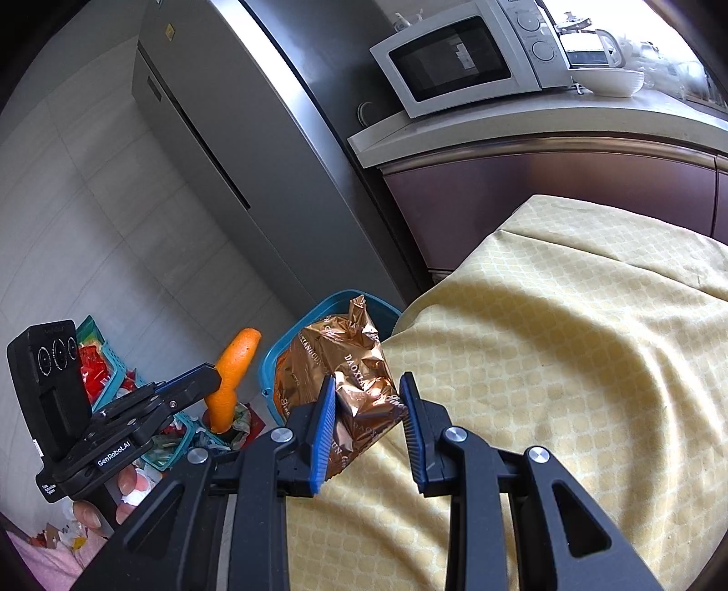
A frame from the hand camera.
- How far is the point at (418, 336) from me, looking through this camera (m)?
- Maybe 0.213 m.
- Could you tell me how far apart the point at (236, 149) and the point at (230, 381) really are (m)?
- Roughly 0.755 m.
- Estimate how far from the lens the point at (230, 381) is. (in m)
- Depth: 0.181 m.
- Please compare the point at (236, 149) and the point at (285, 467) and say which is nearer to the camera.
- The point at (285, 467) sits closer.
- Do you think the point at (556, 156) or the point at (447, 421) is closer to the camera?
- The point at (447, 421) is nearer the lens.
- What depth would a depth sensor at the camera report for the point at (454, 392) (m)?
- The point at (454, 392) sits about 0.169 m away.
